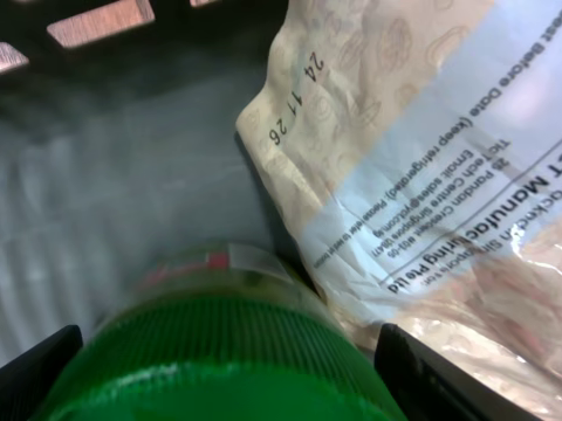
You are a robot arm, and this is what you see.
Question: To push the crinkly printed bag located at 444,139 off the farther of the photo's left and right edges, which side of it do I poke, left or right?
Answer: right

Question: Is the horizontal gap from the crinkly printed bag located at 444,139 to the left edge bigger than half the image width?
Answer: yes

